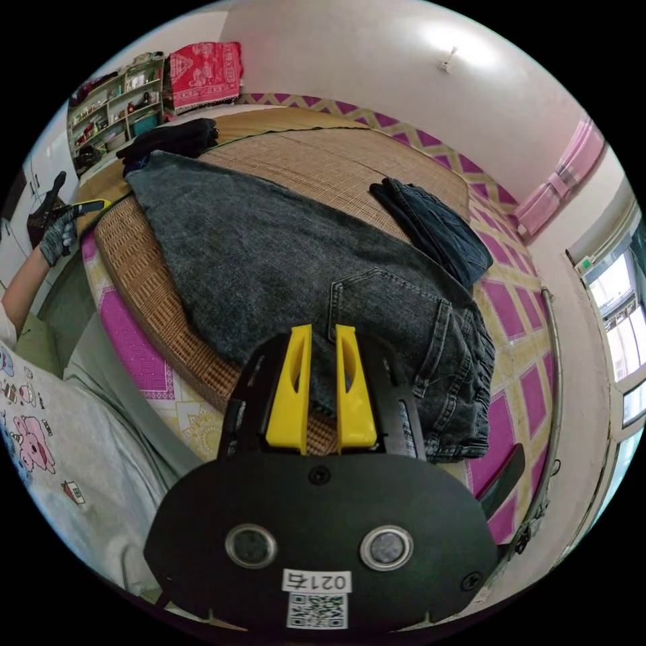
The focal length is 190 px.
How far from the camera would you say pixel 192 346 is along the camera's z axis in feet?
0.743

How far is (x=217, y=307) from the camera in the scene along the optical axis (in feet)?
0.760

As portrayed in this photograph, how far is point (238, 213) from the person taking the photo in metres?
0.325

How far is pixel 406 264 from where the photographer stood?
0.332 metres

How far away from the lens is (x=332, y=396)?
0.219 m

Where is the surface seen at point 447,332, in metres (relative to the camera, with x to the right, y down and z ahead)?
(0.203, 0.007, 0.267)

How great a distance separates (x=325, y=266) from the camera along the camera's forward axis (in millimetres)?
312

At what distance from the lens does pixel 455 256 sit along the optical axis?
367mm

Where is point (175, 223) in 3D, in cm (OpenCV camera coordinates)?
(-30.9, -21.8, 28.6)

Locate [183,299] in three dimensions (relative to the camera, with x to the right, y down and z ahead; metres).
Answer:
(-0.203, -0.041, 0.229)

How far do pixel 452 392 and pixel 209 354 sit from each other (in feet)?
1.162

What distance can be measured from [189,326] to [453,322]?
42.0cm

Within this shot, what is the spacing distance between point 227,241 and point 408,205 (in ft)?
1.497

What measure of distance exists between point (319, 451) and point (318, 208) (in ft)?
1.454

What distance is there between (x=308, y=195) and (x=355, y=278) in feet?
0.918

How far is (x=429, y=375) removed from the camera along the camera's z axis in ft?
0.795

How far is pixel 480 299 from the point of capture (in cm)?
40.3

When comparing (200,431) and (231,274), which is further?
(231,274)

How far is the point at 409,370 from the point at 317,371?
0.131 meters

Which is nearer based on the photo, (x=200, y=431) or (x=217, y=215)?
(x=200, y=431)
